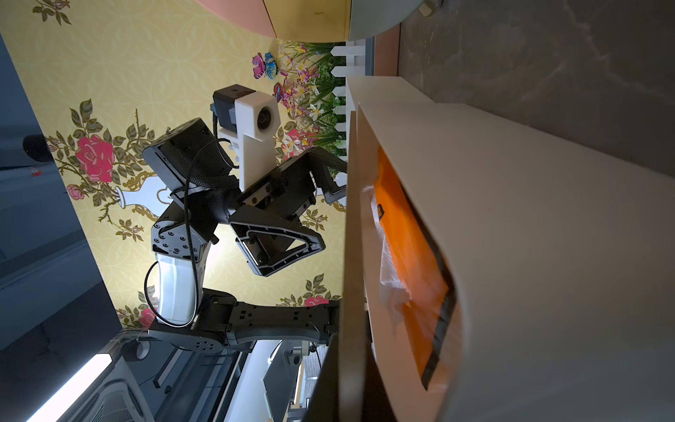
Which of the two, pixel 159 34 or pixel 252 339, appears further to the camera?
pixel 159 34

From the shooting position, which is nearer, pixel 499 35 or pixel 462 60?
pixel 499 35

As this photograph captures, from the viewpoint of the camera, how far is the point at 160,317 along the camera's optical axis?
1.474 ft

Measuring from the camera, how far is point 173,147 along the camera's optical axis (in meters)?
0.278

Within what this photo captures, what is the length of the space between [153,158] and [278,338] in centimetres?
41.1

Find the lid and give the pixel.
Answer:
(563, 232)

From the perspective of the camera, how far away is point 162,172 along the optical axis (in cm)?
28.6

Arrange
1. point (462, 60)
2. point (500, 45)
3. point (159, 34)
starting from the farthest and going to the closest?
point (159, 34) → point (462, 60) → point (500, 45)

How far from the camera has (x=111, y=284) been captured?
31.50 inches

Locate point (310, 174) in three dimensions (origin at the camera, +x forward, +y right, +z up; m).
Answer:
(0.332, -0.046, 0.049)

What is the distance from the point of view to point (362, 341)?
7.2 centimetres

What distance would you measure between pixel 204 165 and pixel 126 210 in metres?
0.648

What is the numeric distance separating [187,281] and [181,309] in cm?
7.8

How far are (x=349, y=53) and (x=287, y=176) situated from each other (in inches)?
16.50

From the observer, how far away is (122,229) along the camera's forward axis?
2.422 ft

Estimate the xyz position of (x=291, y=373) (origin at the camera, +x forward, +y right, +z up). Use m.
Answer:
(0.927, -0.204, -0.592)

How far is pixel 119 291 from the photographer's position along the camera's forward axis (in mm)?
810

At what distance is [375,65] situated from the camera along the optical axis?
0.448m
